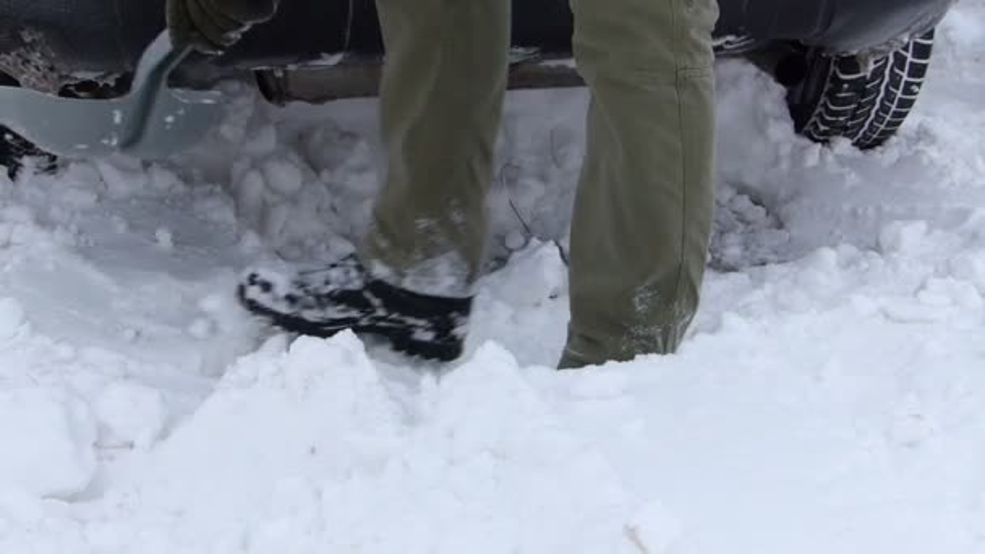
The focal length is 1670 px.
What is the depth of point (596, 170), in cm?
190.6
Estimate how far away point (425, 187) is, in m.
2.053
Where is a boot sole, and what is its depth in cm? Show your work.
Position in the image: (357, 328)
Edges: (240, 303), (460, 353)
Span in the image = sqrt((460 - 240)^2 + (353 - 303)^2) = 226 px
True span ≈ 28.3 cm
Distance from the camera = focal length * true span / span in the image = 1670 * 28.3 / 226 = 209.1 cm
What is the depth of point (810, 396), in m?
1.941
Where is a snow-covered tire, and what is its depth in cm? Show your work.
Position in the image: (861, 94)
Edges: (794, 120), (929, 65)
Span in the image = sqrt((929 - 794)^2 + (120 - 65)^2) = 146 px
True span ≈ 23.8 cm
Distance from the camera = focal length * true span / span in the image = 1670 * 23.8 / 146 = 272.2 cm
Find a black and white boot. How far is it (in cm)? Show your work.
Position in the image: (358, 308)
Edges: (240, 285), (464, 329)
Span in the image = sqrt((464 - 240)^2 + (329 - 285)^2) = 228 px
True span ≈ 28.8 cm
Distance from the camera = focal length * true span / span in the image = 1670 * 28.8 / 228 = 210.9 cm
